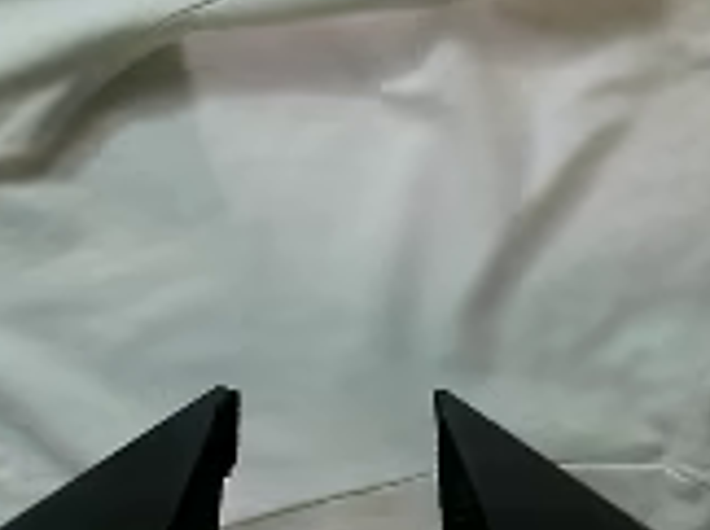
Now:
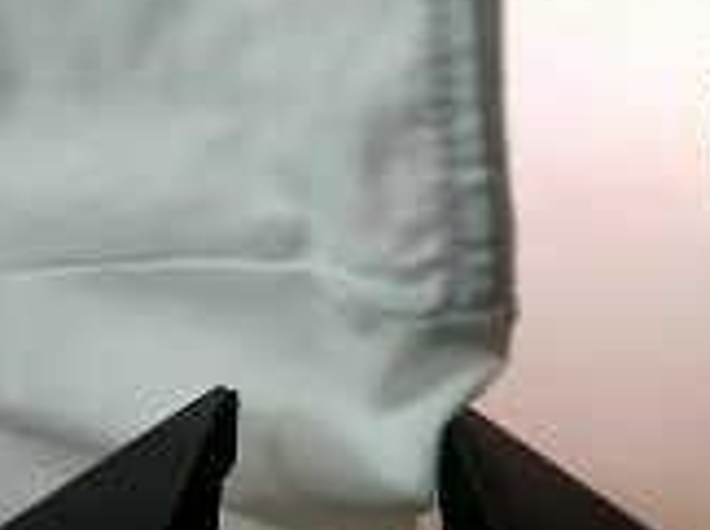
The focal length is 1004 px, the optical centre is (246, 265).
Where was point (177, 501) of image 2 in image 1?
on the gripper
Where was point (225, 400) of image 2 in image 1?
on the gripper
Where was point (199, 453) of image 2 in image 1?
on the gripper
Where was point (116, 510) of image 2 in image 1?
on the gripper
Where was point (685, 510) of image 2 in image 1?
out of view
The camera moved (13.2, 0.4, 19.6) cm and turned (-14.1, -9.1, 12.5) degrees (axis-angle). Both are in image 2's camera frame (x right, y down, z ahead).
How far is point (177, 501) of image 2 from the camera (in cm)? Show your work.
Match in image 1: it moves with the camera, so can't triangulate
Depth by eye ≈ 12.6 cm
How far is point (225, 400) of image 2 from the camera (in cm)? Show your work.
Match in image 1: it moves with the camera, so can't triangulate
Depth by eye ≈ 15.9 cm
